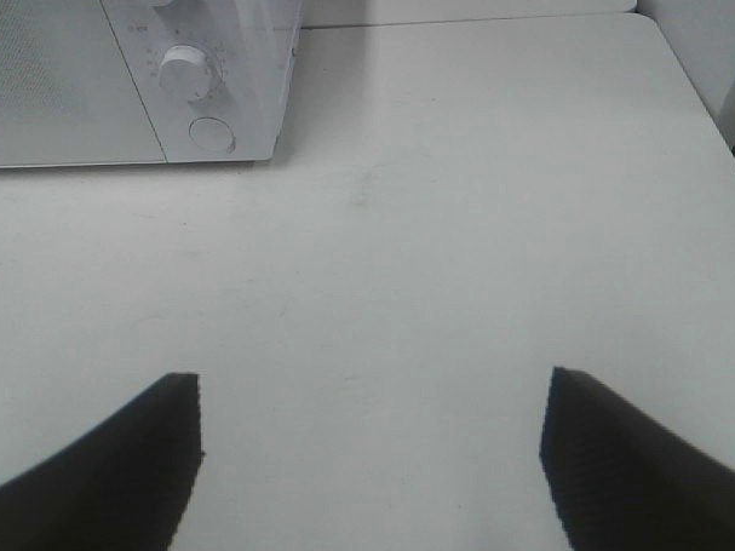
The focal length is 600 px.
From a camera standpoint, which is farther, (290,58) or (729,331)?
(290,58)

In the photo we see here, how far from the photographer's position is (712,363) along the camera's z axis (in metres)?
0.385

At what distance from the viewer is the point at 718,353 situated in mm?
390

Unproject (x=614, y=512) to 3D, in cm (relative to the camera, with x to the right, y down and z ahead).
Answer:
(3.7, 3.6, 9.3)

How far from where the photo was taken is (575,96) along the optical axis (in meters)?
0.575

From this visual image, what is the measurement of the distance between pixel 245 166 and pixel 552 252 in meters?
0.276

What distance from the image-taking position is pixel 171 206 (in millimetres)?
515

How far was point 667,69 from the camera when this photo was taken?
593 mm

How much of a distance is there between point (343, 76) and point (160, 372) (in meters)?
0.361

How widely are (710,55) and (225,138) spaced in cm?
44.0

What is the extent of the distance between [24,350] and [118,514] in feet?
1.317

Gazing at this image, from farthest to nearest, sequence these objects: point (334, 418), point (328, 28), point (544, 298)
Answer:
point (328, 28) > point (544, 298) > point (334, 418)

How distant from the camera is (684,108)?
1.813 ft

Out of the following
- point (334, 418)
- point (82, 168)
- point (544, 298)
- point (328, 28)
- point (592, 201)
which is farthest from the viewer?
point (328, 28)

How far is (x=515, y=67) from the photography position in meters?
0.612

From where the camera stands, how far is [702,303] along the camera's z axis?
0.415 m

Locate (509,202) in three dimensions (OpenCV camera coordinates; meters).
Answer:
(0.115, -0.059, 0.490)

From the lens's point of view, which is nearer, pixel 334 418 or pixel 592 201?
pixel 334 418

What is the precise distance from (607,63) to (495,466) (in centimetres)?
44.3

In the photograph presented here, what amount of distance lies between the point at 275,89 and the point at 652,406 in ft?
1.249

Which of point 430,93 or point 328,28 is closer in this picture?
point 430,93

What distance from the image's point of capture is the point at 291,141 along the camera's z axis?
0.561 meters

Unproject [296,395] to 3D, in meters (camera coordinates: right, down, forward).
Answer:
(-0.046, 0.077, 0.393)
